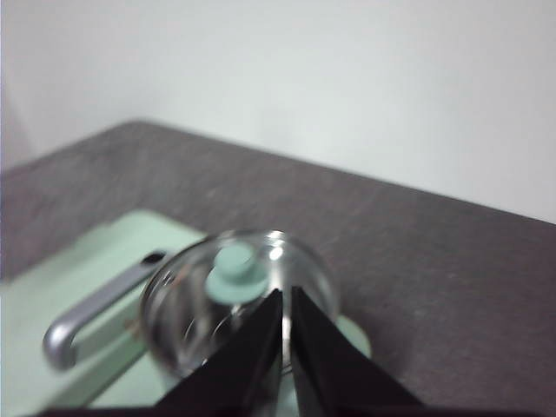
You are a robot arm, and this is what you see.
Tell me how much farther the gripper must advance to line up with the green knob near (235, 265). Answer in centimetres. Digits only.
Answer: 15.1
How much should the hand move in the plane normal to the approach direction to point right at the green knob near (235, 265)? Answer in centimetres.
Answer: left 3.7 / down 7.3
